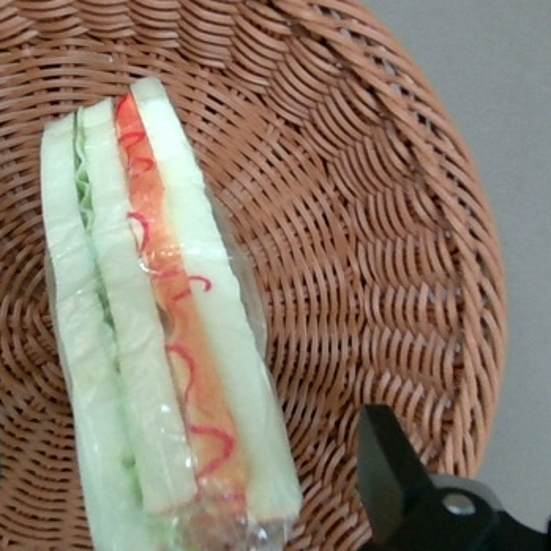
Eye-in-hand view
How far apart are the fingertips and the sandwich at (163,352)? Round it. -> It's 0.02 metres.
